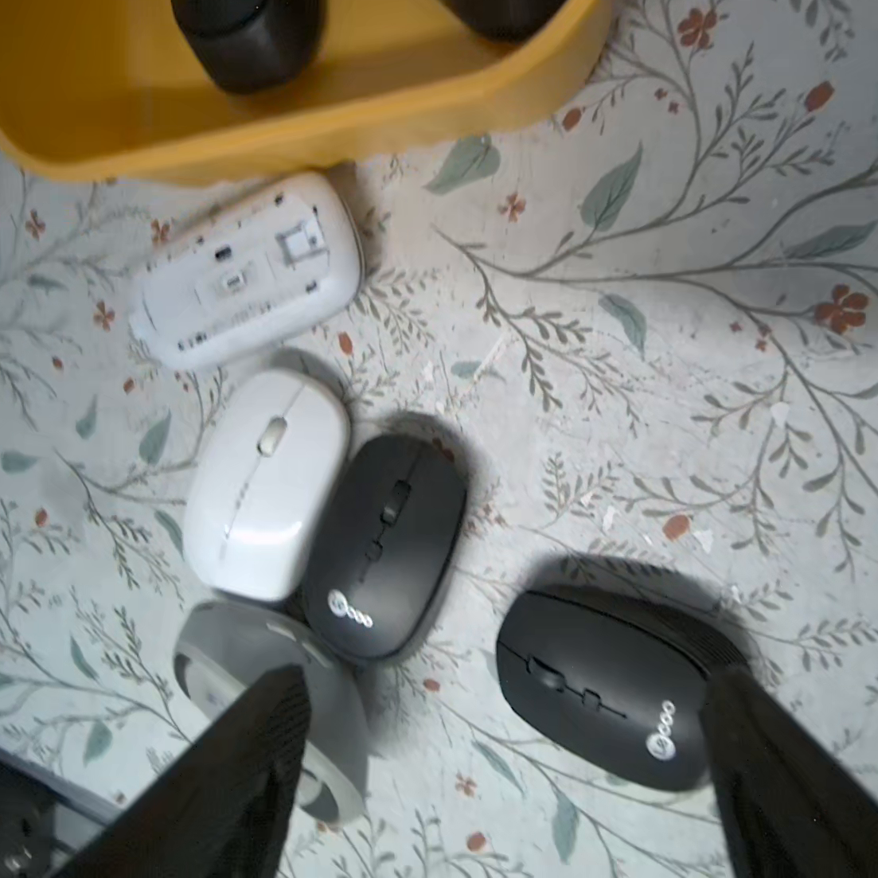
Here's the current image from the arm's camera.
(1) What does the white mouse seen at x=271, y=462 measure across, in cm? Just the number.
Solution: 5.8
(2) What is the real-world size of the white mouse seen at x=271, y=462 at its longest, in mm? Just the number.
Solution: 95
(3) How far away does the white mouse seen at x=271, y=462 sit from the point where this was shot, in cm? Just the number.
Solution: 22.8
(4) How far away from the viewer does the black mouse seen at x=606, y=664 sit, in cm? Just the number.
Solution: 19.7
